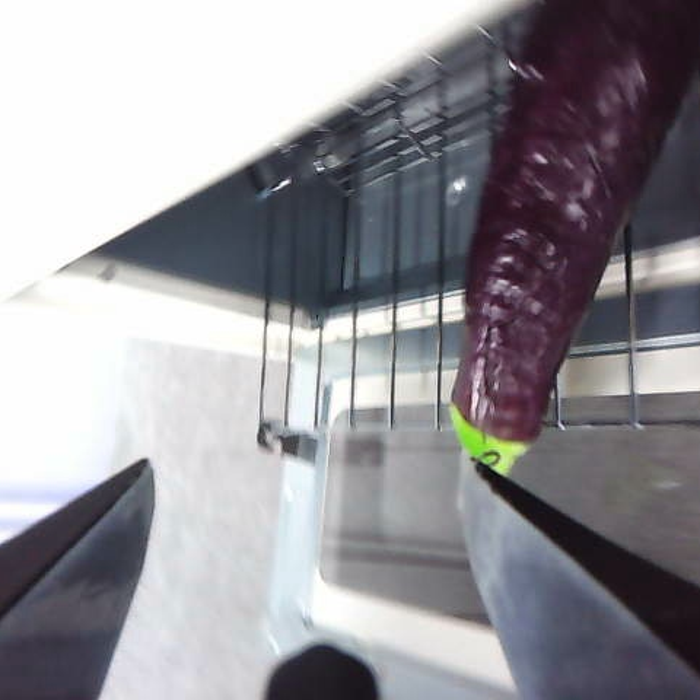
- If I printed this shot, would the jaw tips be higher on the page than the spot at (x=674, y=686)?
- Yes.
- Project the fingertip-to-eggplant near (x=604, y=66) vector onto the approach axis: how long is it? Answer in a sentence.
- Projected onto the approach axis, the distance from the fingertips to the eggplant comes to 5.0 centimeters.
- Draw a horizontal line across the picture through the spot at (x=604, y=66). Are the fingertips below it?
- Yes.
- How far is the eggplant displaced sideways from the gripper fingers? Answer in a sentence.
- With respect to the gripper tips, the lateral displacement of the eggplant is 6.7 centimeters to the right.
